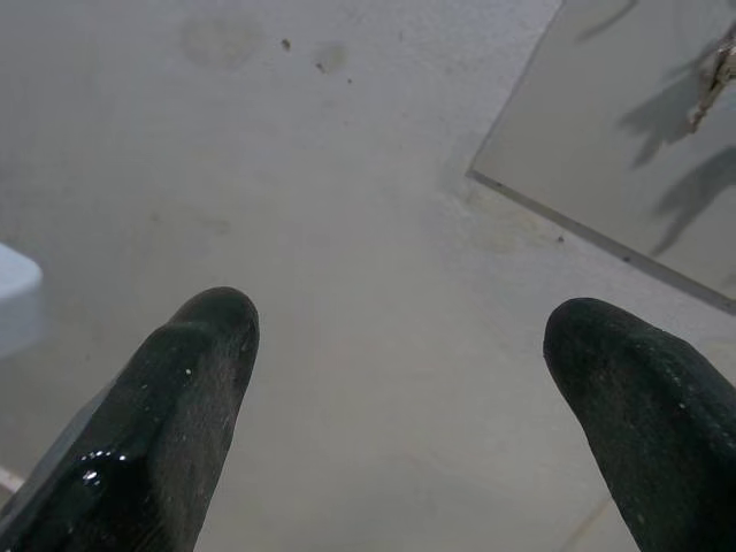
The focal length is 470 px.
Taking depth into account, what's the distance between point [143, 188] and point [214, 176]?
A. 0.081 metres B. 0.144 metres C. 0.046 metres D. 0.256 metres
A
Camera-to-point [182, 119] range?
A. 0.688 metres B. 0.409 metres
B
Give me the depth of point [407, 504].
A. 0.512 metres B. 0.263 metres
A
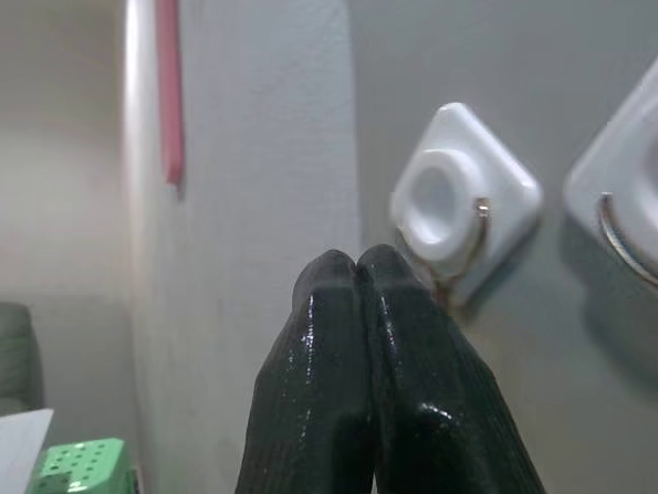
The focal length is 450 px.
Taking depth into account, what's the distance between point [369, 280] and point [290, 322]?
0.018 metres
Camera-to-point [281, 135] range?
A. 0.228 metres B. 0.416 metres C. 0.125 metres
A
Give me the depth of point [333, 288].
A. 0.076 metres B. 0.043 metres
A
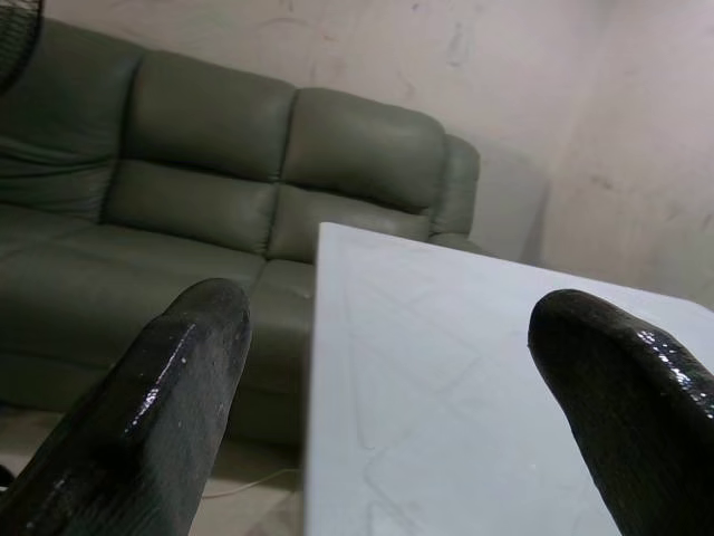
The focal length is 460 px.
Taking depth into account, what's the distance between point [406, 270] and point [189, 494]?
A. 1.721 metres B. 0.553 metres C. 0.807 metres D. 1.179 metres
B
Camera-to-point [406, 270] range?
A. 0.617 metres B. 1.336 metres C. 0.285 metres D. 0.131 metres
A
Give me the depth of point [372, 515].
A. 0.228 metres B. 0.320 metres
A
